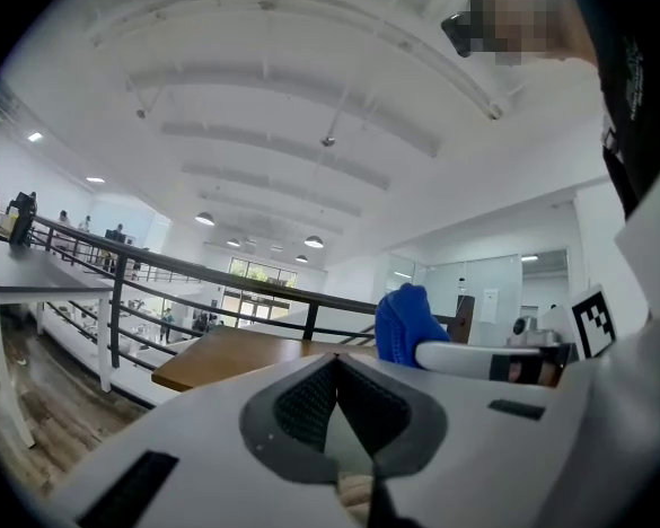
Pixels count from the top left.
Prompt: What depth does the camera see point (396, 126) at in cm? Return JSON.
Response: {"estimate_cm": 208}

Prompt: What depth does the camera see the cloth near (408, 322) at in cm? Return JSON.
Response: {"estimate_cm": 13}

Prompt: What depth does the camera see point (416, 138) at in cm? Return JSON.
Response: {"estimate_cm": 216}

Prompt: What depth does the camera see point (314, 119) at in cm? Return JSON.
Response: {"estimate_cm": 229}

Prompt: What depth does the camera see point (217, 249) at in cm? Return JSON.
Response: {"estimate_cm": 538}

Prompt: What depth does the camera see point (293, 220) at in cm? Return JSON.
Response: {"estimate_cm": 507}

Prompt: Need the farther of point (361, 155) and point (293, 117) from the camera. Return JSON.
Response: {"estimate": "point (361, 155)"}

